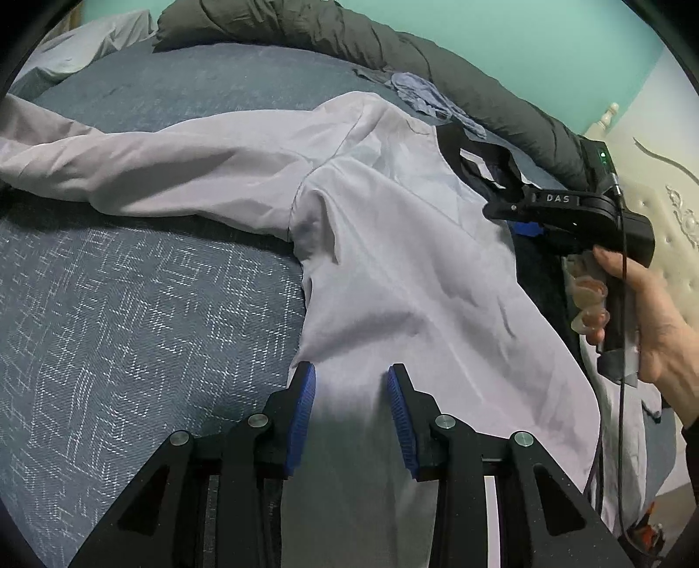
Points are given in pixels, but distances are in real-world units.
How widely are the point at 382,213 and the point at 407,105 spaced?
0.448 metres

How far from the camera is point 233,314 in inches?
4.91

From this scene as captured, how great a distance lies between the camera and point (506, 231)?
0.263 metres

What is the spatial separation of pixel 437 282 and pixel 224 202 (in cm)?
13.3

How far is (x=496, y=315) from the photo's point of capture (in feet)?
0.498

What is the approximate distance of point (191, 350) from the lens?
0.355ft

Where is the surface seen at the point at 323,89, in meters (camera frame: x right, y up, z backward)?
(-0.042, 0.330, -0.332)

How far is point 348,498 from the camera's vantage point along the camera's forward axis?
0.100 metres

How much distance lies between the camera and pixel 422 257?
157mm

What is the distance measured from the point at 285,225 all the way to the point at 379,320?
0.074 metres

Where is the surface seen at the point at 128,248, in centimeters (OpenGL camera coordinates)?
(-12.8, 3.0, -11.6)

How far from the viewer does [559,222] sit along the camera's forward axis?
0.626 feet

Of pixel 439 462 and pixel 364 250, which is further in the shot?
pixel 364 250

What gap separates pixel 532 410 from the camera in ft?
0.477

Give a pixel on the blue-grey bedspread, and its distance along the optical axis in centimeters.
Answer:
(131, 306), 10.4 centimeters

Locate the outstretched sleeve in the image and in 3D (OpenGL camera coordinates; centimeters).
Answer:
[144, 171], at (-11.8, 7.4, -10.9)

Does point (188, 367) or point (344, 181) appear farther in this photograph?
point (344, 181)

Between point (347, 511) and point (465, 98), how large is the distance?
0.870 meters

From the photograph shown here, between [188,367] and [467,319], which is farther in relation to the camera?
[467,319]
